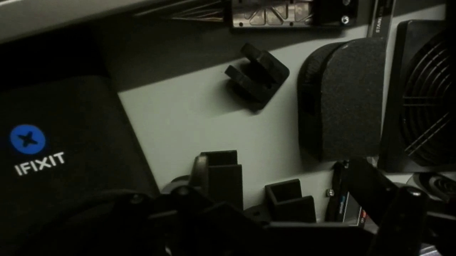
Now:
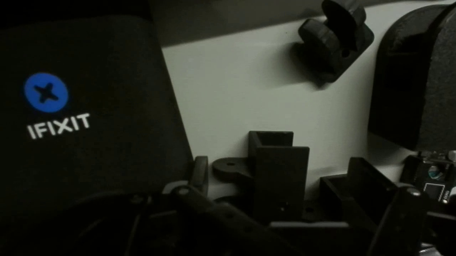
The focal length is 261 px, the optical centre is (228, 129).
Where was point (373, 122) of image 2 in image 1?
[301, 138]
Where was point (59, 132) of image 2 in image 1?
[40, 168]
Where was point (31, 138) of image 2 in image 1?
[18, 174]
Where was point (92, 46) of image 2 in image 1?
[61, 101]
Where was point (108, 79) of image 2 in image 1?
[76, 124]
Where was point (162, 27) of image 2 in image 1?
[120, 76]
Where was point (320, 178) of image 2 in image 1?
[265, 186]
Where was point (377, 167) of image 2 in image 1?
[310, 173]
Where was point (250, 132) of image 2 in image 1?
[201, 153]
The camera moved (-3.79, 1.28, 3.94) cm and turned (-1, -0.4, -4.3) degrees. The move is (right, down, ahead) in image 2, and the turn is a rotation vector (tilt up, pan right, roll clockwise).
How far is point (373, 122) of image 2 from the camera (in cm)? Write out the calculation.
In image 1: (301, 138)
Lens distortion: small
Corrected for the turn = (301, 138) rotated by (1, 0.4, 4.3) degrees = (302, 139)
Shift in x = 302 - 373 = -71 px
Pixels from centre = 302 - 228 = 74 px
Depth = (focal length × move right - pixels from centre × move ahead) / shift = (261 × (-3.79) - 74 × 3.94) / (-71) = (-989.19 - 291.56) / (-71) = -1280.75 / (-71) = 18.0 cm
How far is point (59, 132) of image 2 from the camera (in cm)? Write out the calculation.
In image 1: (40, 168)
Lens distortion: small
Corrected for the turn = (40, 168) rotated by (1, 0.4, 4.3) degrees = (41, 149)
Shift in x = 41 - 59 = -18 px
Pixels from centre = 41 - 228 = -187 px
Depth = (focal length × move right - pixels from centre × move ahead) / shift = (261 × (-3.79) - (-187) × 3.94) / (-18) = (-989.19 - (-736.78)) / (-18) = -252.41 / (-18) = 14.0 cm
